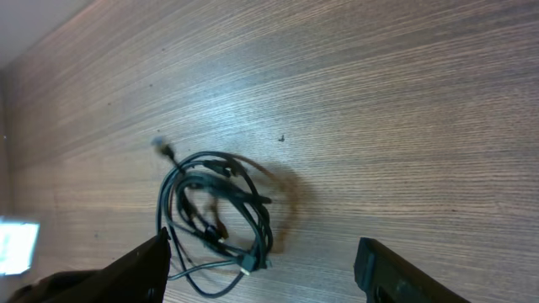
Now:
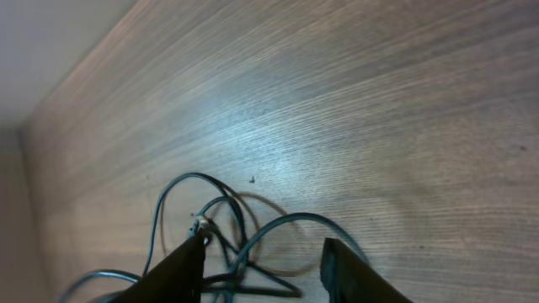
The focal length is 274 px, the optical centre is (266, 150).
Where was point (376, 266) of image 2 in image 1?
[403, 228]
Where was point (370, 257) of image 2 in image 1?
[398, 219]
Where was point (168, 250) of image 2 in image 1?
[172, 207]
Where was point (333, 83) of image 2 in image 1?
[385, 46]
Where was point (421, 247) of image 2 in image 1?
[453, 210]
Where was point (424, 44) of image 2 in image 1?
[489, 13]
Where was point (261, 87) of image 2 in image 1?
[305, 44]
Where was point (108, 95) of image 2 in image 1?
[121, 41]
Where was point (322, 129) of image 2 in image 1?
[367, 91]
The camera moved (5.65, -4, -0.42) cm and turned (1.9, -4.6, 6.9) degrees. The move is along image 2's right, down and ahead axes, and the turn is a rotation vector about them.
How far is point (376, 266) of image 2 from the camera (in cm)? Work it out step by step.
Match in image 1: (403, 228)
Lens distortion: small
Corrected for the turn = (403, 228) rotated by (-1.9, 4.6, -6.9) degrees = (443, 222)
Disparity in x = 443 - 376 = 67 px
Pixels from centre = 443 - 266 = 177 px
Depth = (focal length * move right - pixels from centre * move ahead) / disparity = (274 * 5.65 - 177 * (-0.42)) / 67 = (1548.1 - (-74.34)) / 67 = 1622.44 / 67 = 24.2 cm
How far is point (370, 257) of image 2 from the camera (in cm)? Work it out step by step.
Match in image 1: (398, 219)
Lens distortion: small
Corrected for the turn = (398, 219) rotated by (-1.9, 4.6, -6.9) degrees = (436, 213)
Disparity in x = 436 - 370 = 66 px
Pixels from centre = 436 - 266 = 170 px
Depth = (focal length * move right - pixels from centre * move ahead) / disparity = (274 * 5.65 - 170 * (-0.42)) / 66 = (1548.1 - (-71.4)) / 66 = 1619.5 / 66 = 24.5 cm
